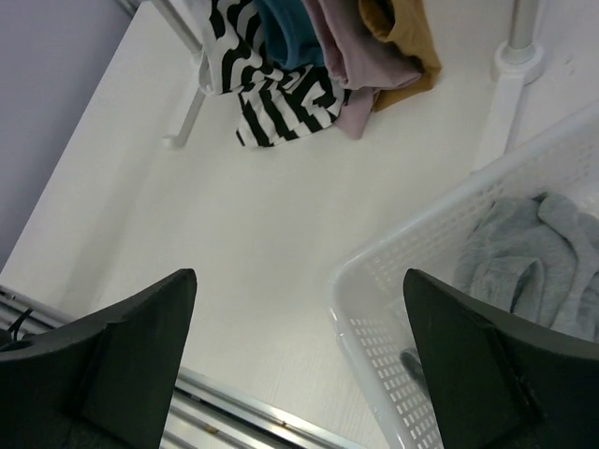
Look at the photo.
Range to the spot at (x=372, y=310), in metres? 0.383 metres.
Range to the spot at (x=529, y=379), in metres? 0.068 metres.
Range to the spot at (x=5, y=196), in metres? 0.731 metres.
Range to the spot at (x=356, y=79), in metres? 0.385 metres.
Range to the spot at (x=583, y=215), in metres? 0.344 metres.
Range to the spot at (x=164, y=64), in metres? 0.745 metres.
